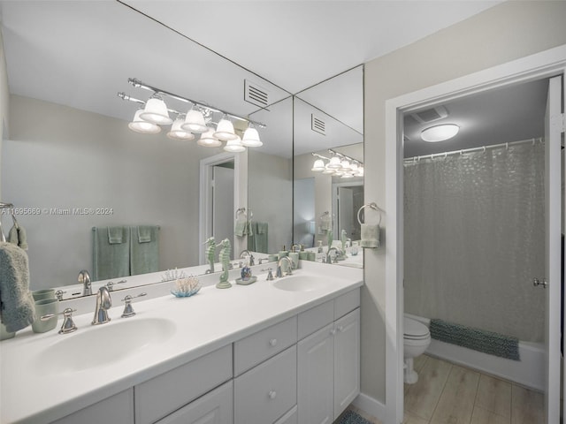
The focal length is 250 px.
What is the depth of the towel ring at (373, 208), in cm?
168.5
